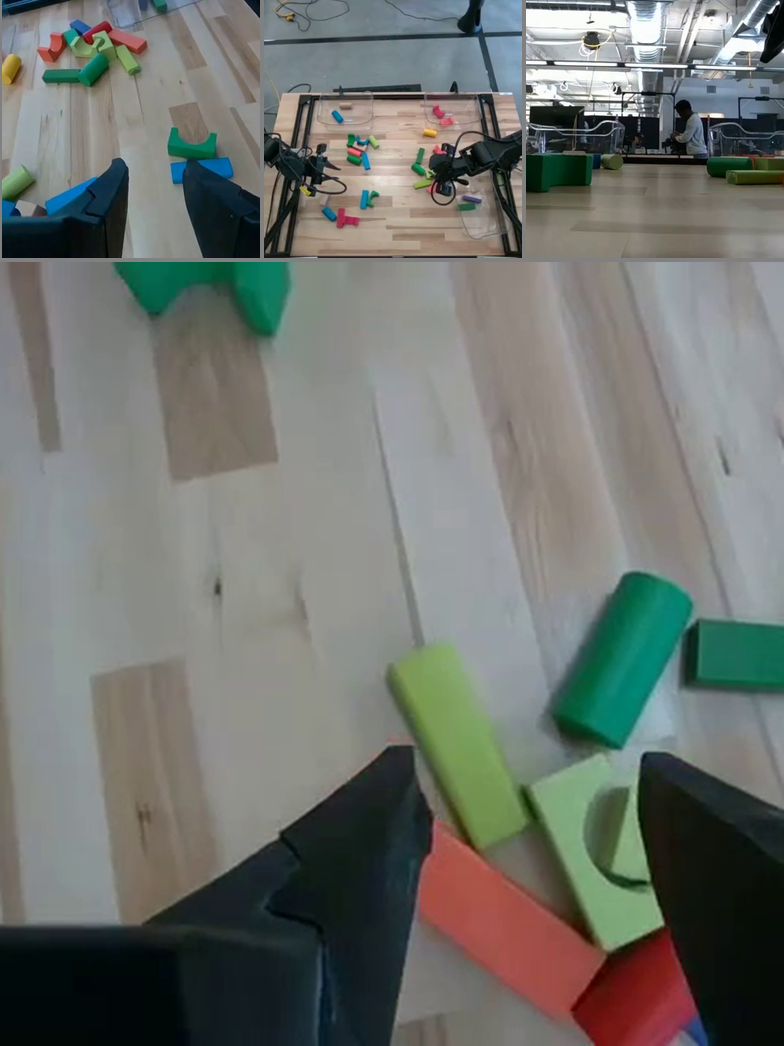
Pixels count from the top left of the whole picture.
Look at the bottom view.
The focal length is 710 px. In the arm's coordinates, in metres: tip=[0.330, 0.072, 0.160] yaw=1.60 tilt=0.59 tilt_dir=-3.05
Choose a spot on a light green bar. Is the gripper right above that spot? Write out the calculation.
Light green bar: pixel (460, 742)
Where the gripper would land: (519, 801)
Offset right in the picture ~ -0.020 m
Offset up in the picture ~ 0.021 m
Picture right, in the arm's axes = (cos(yaw), sin(yaw)) = (cos(1.60), sin(1.60)) = (-0.029, 1.000)
Picture up, in the arm's axes = (-sin(yaw), cos(yaw)) = (-1.000, -0.029)
Move = offset right * picture right + offset up * picture up = -0.020 * (-0.029, 1.000) + 0.021 * (-1.000, -0.029) = (-0.020, -0.021) m
Target = tip + move = (0.330, 0.072) + (-0.020, -0.021) = (0.310, 0.051) m
Length of the move = sqrt((-0.020)**2 + (-0.021)**2) = 0.029 m
Lined up (within 0.02 m)? 0.029 >= 0.02, so no
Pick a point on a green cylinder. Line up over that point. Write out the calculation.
Green cylinder: pixel (622, 657)
Where the gripper would land: (519, 801)
Offset right in the picture ~ 0.036 m
Offset up in the picture ~ 0.050 m
Picture right, in the arm's axes = (cos(yaw), sin(yaw)) = (cos(1.60), sin(1.60)) = (-0.029, 1.000)
Picture up, in the arm's axes = (-sin(yaw), cos(yaw)) = (-1.000, -0.029)
Move = offset right * picture right + offset up * picture up = 0.036 * (-0.029, 1.000) + 0.050 * (-1.000, -0.029) = (-0.051, 0.035) m
Target = tip + move = (0.330, 0.072) + (-0.051, 0.035) = (0.279, 0.107) m
Length of the move = sqrt((-0.051)**2 + 0.035**2) = 0.062 m
Lined up before the move (within 0.02 m)? 0.062 >= 0.02, so no
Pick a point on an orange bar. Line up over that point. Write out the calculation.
Orange bar: pixel (502, 916)
Where the gripper would land: (519, 801)
Offset right in the picture ~ -0.006 m
Offset up in the picture ~ -0.040 m
Picture right, in the arm's axes = (cos(yaw), sin(yaw)) = (cos(1.60), sin(1.60)) = (-0.029, 1.000)
Picture up, in the arm's axes = (-sin(yaw), cos(yaw)) = (-1.000, -0.029)
Move = offset right * picture right + offset up * picture up = -0.006 * (-0.029, 1.000) + (-0.040) * (-1.000, -0.029) = (0.040, -0.005) m
Target = tip + move = (0.330, 0.072) + (0.040, -0.005) = (0.370, 0.067) m
Length of the move = sqrt(0.040**2 + (-0.005)**2) = 0.040 m
Lined up before the move (within 0.02 m)? 0.040 >= 0.02, so no
